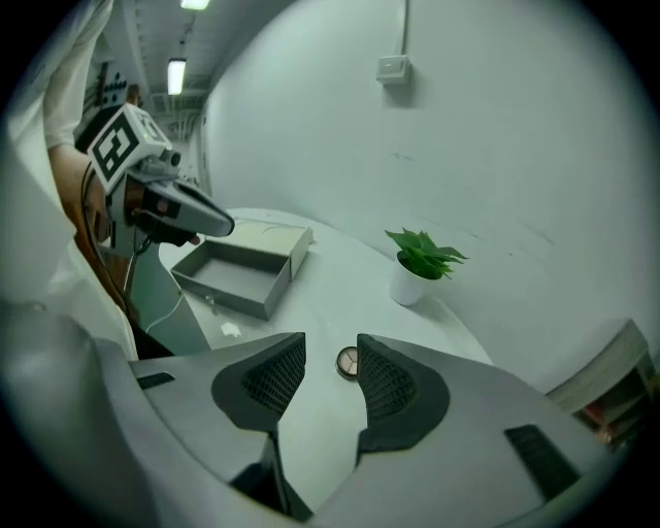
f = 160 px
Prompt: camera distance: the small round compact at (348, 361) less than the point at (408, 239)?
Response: yep

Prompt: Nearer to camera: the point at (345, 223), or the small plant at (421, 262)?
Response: the small plant at (421, 262)

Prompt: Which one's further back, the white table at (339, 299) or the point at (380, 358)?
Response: the white table at (339, 299)

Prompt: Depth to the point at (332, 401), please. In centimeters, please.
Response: 17.6 centimeters

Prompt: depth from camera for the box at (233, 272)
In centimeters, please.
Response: 34.1 centimeters

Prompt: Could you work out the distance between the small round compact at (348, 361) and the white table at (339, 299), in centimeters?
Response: 14.1 centimeters

